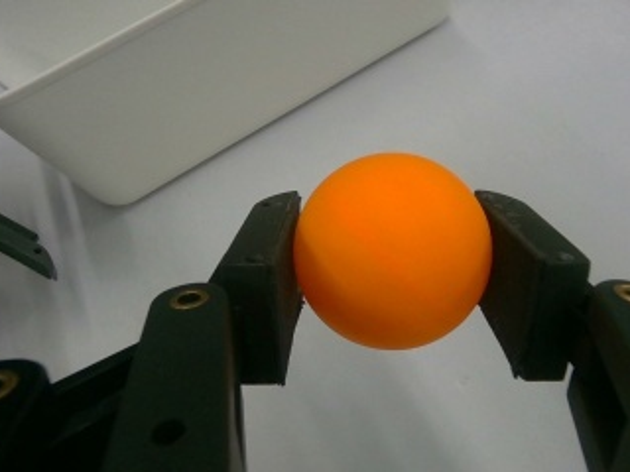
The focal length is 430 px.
Question: Could you check if the ball at <392, 264> is closer to the camera than 4 inches? Reply YES or NO.
Answer: YES

Question: Could you estimate how much farther the spot at pixel <558, 79> is from the camera than the spot at pixel <566, 349>, in inches?
Answer: Roughly 7.0 inches farther from the camera.

Question: Distance of the bin at <184, 79> from the lens, in inches?
Answer: Estimated at 9.0 inches.

Question: How far back from the spot at pixel <363, 221> is the spot at pixel <566, 227> along the optical axis, in inches?
Answer: Looks like 5.0 inches.

Question: What is the direct line distance between the bin at <184, 79> and the ball at <392, 264>, in inches?
Answer: Looks like 7.7 inches.

Question: Along the optical axis, what's the offset from the spot at pixel <40, 101> to the spot at pixel <6, 138>, in inches?
Answer: 5.7 inches farther.

Question: Looking at this photo, what's the depth of the spot at pixel <609, 69>, in inches?
Answer: The spot at pixel <609, 69> sits about 9.5 inches away.

